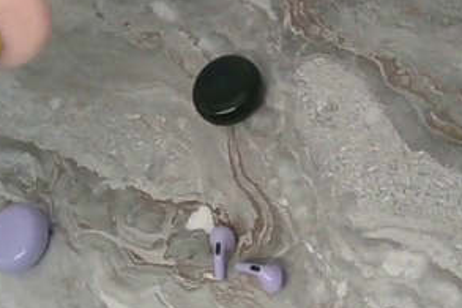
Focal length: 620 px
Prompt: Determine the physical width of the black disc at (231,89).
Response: 0.05 m

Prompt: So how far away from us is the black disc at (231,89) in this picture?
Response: 0.40 m

